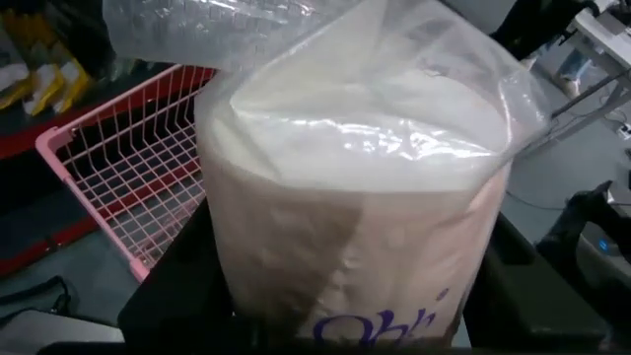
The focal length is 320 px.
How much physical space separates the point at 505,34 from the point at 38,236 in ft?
6.828

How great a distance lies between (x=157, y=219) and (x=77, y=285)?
28.8 cm

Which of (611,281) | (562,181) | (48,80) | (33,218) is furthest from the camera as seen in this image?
(562,181)

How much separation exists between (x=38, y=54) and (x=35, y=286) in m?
0.676

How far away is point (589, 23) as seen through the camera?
126.3cm

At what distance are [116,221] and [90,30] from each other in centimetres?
56.5

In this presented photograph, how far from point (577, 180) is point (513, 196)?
592 mm

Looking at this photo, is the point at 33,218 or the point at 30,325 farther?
the point at 33,218

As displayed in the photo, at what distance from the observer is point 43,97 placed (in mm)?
679

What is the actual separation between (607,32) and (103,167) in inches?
75.15

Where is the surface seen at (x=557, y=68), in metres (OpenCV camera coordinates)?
(1.935, -0.875, 2.546)

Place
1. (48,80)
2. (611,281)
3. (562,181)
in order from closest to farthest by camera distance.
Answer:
1. (48,80)
2. (611,281)
3. (562,181)

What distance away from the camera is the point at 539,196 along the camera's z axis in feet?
5.784

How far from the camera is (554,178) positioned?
1.867 metres

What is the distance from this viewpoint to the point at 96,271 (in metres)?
1.010

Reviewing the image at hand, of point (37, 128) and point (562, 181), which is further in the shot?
point (562, 181)

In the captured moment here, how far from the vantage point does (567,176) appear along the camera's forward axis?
6.280 ft

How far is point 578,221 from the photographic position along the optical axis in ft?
4.931

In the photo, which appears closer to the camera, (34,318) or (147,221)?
(34,318)

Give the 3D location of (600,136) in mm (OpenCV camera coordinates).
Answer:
(1971, -291, 2206)

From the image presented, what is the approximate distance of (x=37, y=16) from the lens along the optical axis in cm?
71.8

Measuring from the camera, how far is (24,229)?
37.42 inches

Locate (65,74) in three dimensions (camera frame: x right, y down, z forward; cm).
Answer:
(-52.9, -22.4, 69.1)
